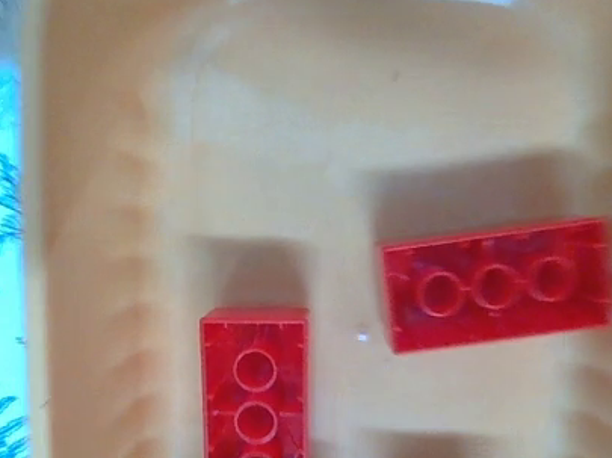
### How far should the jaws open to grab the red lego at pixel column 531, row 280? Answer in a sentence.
I'd say 1.2 inches.

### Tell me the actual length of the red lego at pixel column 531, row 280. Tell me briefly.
around 2.5 inches

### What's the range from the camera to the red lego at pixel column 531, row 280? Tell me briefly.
About 6.5 inches.

